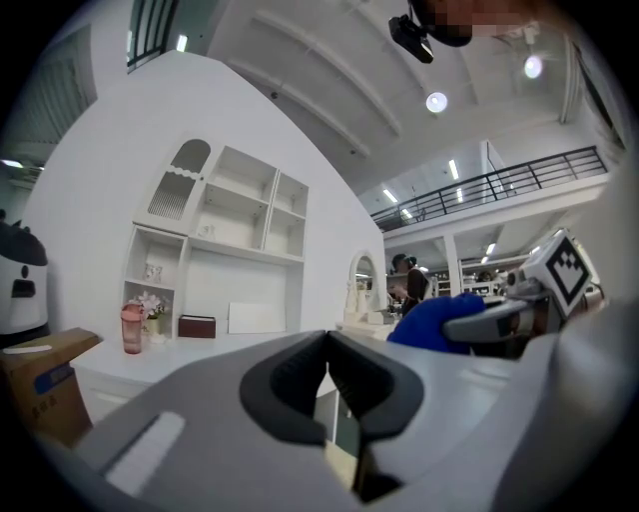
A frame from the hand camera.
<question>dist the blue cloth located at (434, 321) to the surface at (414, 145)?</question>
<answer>635cm</answer>
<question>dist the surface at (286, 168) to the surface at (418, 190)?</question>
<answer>608cm</answer>
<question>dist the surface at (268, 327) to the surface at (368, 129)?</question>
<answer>592cm</answer>
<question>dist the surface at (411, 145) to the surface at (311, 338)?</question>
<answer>640cm</answer>
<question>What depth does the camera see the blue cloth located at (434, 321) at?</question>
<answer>13cm</answer>
